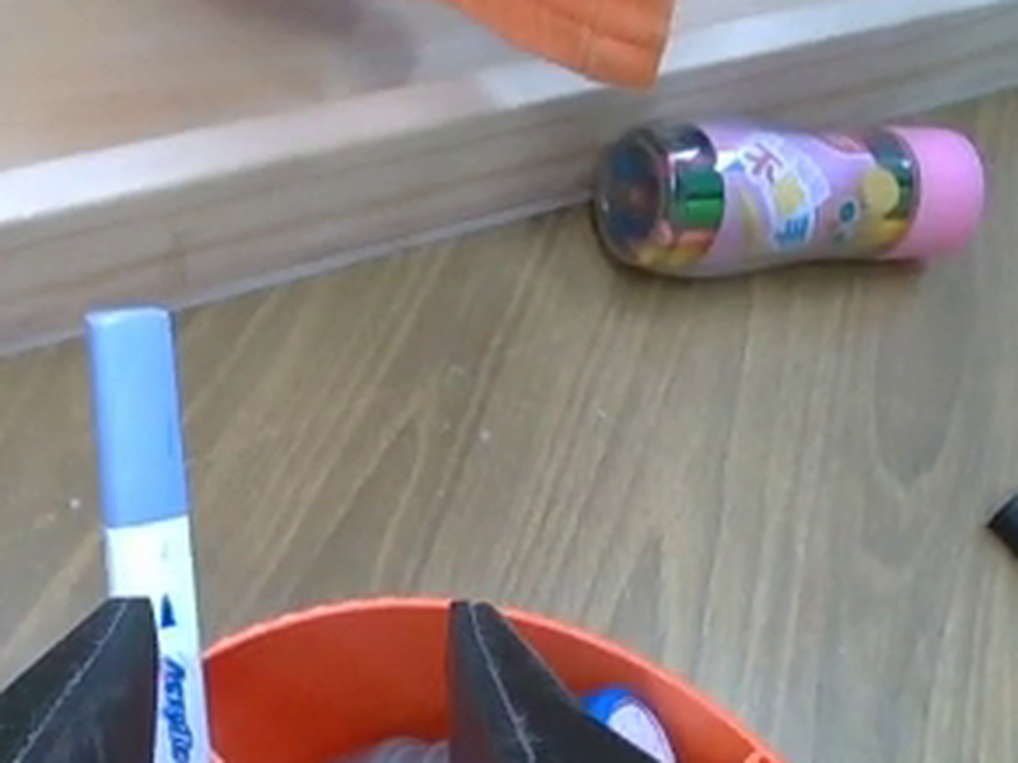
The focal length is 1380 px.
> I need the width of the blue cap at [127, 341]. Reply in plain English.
1.2 centimeters wide.
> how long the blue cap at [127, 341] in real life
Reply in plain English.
Maybe 3.1 centimeters.
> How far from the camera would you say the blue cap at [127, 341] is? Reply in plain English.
Its depth is about 19.7 centimeters.
